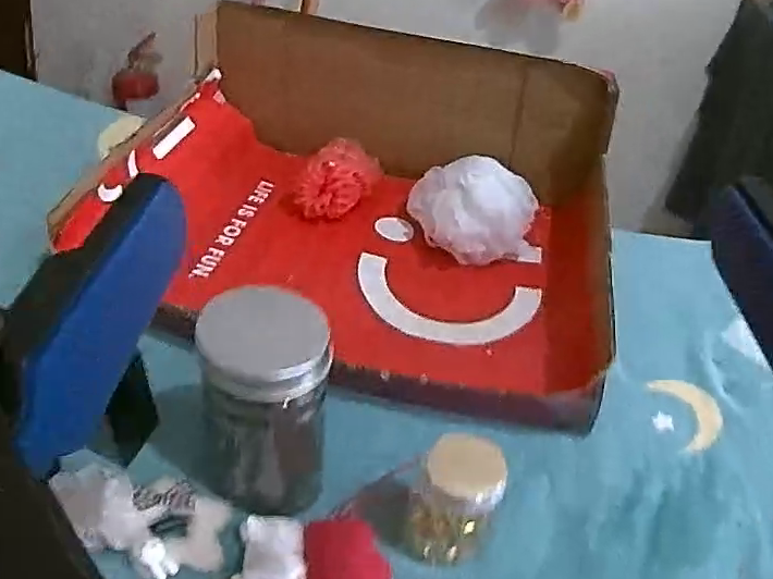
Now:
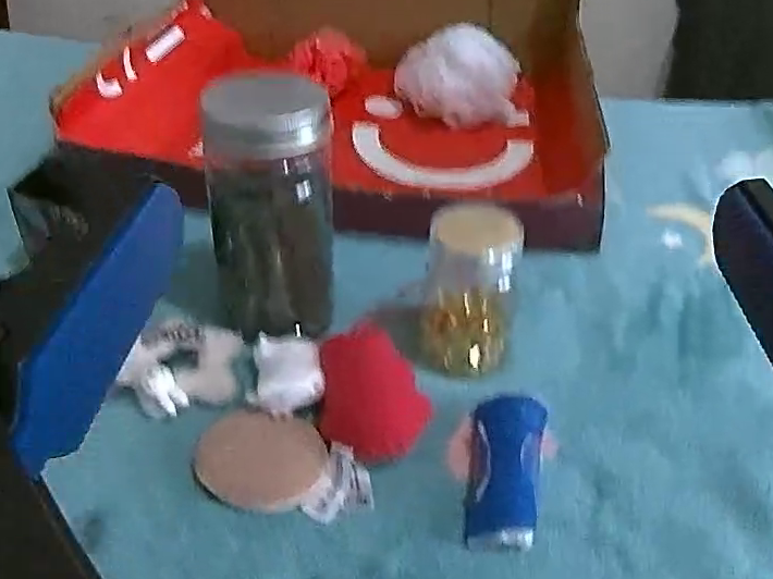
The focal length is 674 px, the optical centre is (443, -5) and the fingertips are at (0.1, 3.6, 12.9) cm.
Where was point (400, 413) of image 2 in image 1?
out of view
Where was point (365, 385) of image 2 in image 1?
out of view
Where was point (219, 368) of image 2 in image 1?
[207, 538]
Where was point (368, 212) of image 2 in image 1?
[365, 382]
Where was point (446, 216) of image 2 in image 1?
[440, 443]
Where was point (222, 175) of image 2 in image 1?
[221, 397]
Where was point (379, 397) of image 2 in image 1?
out of view
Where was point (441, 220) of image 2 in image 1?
[434, 449]
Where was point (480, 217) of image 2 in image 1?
[473, 443]
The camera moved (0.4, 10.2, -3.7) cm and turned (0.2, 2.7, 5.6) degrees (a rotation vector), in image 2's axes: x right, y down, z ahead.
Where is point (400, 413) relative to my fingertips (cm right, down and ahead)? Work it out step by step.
In image 1: out of view, so can't triangulate
Depth by eye ≈ 23.3 cm
Right of the camera ≈ -1.7 cm
Down from the camera ≈ 16.8 cm
Offset = (right, down, depth) − fingertips = (-1.7, 16.8, 23.3) − (0.1, 3.6, 12.9) = (-1.8, 13.2, 10.4) cm
Would closing now pinch that exact spot? no
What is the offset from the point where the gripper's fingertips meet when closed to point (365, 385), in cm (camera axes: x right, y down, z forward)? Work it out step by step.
In image 1: out of view, so can't triangulate
Depth by eye ≈ 24.1 cm
Right of the camera ≈ -3.2 cm
Down from the camera ≈ 16.0 cm
Offset = (right, down, depth) − fingertips = (-3.2, 16.0, 24.1) − (0.1, 3.6, 12.9) = (-3.3, 12.4, 11.2) cm
Would closing now pinch that exact spot? no
